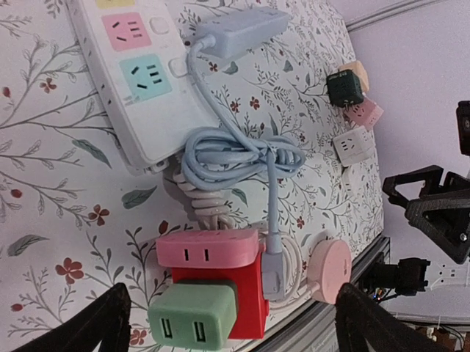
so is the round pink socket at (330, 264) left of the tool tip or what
No.
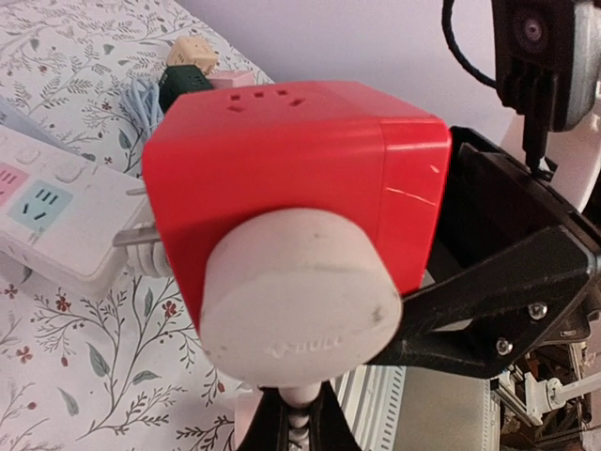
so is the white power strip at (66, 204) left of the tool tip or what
Yes.
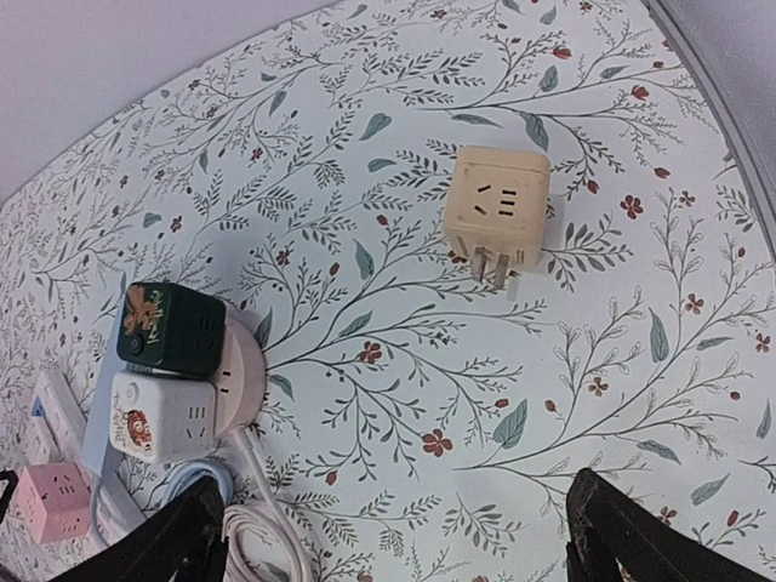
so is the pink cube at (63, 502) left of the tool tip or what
Yes.
